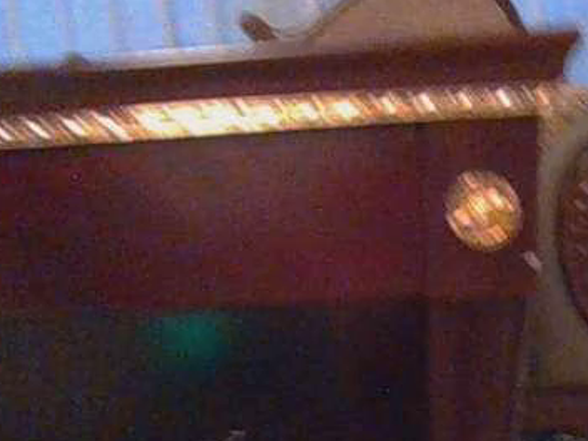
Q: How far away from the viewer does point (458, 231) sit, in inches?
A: 15.5 inches
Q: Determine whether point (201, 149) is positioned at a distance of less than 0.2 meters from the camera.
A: No
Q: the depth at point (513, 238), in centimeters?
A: 38.9 centimeters
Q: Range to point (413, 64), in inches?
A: 14.5 inches
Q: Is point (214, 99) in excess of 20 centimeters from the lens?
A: Yes
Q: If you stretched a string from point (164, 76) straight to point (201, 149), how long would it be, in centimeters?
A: 4.5 centimeters
